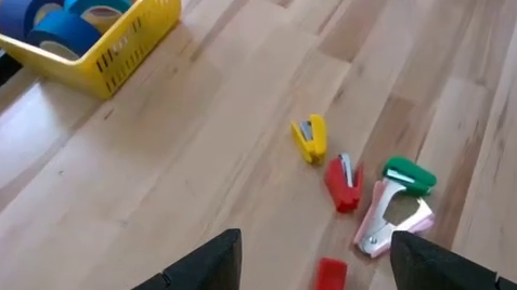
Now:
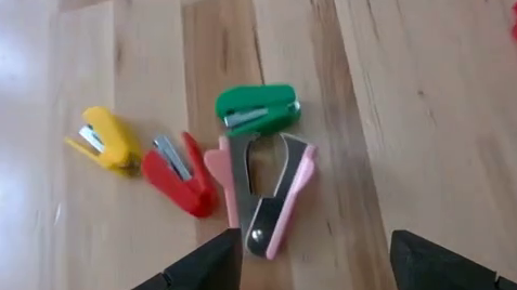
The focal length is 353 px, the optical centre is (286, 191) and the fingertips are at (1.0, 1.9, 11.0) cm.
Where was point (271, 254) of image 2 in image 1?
[374, 255]
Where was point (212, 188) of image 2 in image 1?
[359, 200]
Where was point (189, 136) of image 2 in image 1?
[362, 165]
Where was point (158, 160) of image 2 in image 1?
[339, 166]
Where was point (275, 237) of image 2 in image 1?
[382, 247]
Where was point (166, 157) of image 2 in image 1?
[344, 167]
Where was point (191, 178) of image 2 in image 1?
[352, 187]
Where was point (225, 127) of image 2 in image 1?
[386, 174]
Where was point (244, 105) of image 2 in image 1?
[403, 170]
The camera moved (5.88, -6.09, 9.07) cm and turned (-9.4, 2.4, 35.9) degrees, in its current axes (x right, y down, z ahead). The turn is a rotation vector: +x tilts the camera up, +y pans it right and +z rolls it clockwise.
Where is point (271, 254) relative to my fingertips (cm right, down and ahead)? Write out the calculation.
In image 1: (374, 255)
Lens distortion: small
With the camera's turn undone = (374, 255) rotated by (9.4, -2.4, -35.9) degrees = (362, 142)
Shift in y = 142 - 254 = -112 px
Pixels from centre = 142 - 191 = -49 px
Depth = (focal length * move down - pixels from centre * move ahead) / shift = (353 * (-6.09) - (-49) * 9.07) / (-112) = (-2149.77 - (-444.43)) / (-112) = -1705.34 / (-112) = 15.2 cm
Right of the camera = (x - centre x) * depth / focal length = (271 - 286) * 15.2 / 353 = -0.6 cm
Down from the camera = (y - centre y) * depth / focal length = (254 - 191) * 15.2 / 353 = 2.7 cm
From the fingertips = (right, down, depth) - fingertips = (-0.6, 2.7, 15.2) - (1.0, 1.9, 11.0) = (-1.6, 0.8, 4.2) cm
Is that point where the fingertips would close? no
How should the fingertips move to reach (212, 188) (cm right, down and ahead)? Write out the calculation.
In image 1: (359, 200)
Lens distortion: small
With the camera's turn undone = (359, 200) rotated by (9.4, -2.4, -35.9) degrees = (319, 105)
Shift in x = 319 - 212 = 107 px
Pixels from centre = 319 - 286 = 33 px
Depth = (focal length * move right - pixels from centre * move ahead) / shift = (353 * 5.88 - 33 * 9.07) / 107 = (2075.64 - 299.31) / 107 = 1776.33 / 107 = 16.6 cm
Right of the camera = (x - centre x) * depth / focal length = (212 - 286) * 16.6 / 353 = -3.5 cm
Down from the camera = (y - centre y) * depth / focal length = (188 - 191) * 16.6 / 353 = -0.1 cm
From the fingertips = (right, down, depth) - fingertips = (-3.5, -0.1, 16.6) - (1.0, 1.9, 11.0) = (-4.5, -2.0, 5.6) cm
Is that point where the fingertips would close? no
